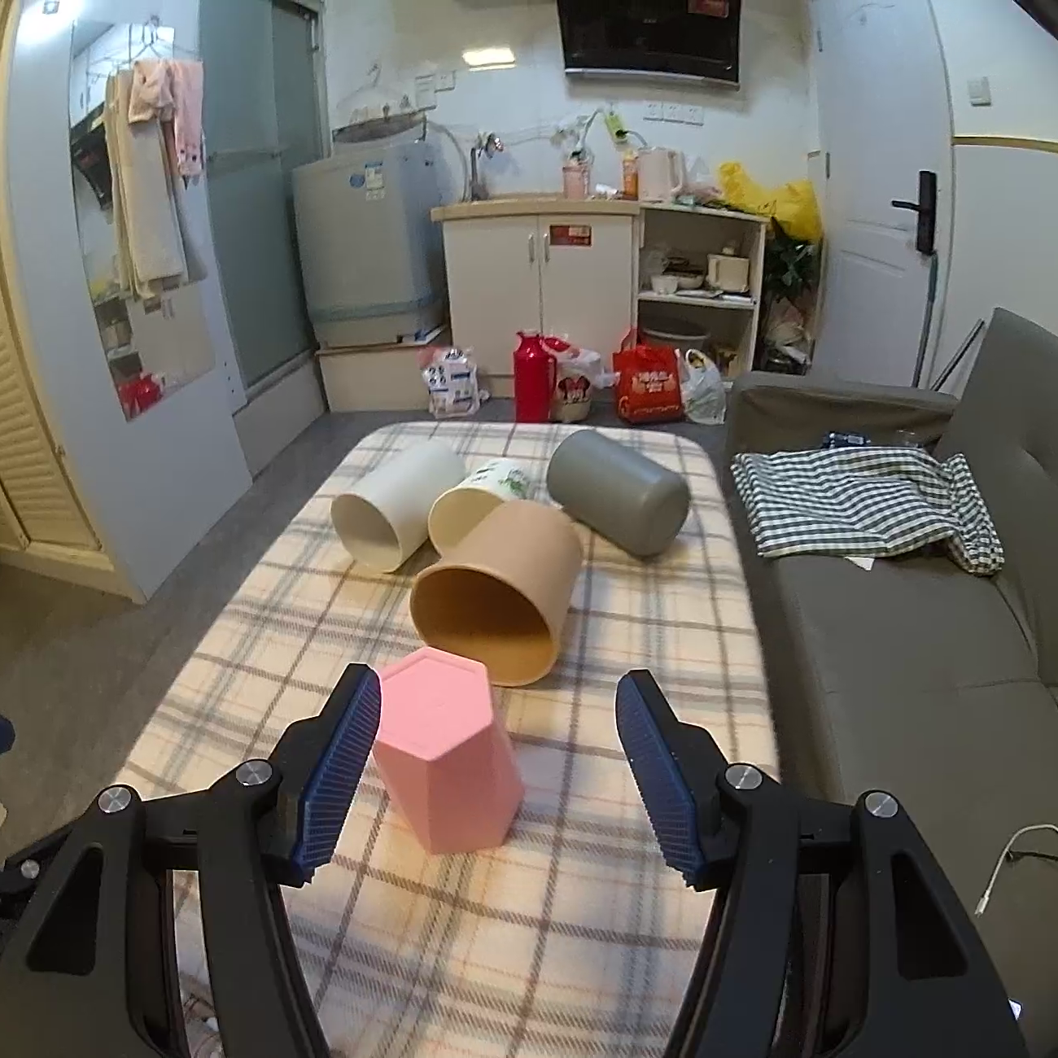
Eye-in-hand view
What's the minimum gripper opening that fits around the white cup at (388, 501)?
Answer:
6.4cm
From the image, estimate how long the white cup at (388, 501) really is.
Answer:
11.7cm
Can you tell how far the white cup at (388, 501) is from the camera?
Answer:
34.8cm
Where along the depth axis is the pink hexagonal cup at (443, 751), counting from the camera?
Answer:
16.2cm
